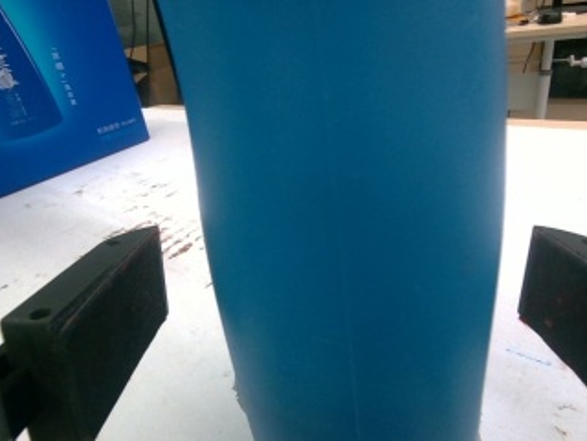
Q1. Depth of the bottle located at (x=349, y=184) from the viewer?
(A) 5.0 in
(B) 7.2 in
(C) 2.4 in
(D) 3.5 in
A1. C

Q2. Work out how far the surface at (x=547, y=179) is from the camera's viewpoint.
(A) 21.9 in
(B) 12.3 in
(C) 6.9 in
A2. B

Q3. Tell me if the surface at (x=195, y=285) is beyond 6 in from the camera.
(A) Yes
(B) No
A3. A

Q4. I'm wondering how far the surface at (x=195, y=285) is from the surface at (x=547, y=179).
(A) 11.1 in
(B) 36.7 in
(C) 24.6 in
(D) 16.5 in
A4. A

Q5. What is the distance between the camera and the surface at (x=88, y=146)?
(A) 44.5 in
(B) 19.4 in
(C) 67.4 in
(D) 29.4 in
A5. B

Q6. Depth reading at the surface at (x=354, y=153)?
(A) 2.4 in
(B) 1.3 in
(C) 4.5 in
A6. A

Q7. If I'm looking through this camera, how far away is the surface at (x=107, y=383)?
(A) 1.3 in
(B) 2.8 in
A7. B

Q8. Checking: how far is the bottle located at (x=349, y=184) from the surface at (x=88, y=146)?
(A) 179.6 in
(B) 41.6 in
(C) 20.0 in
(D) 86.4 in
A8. C

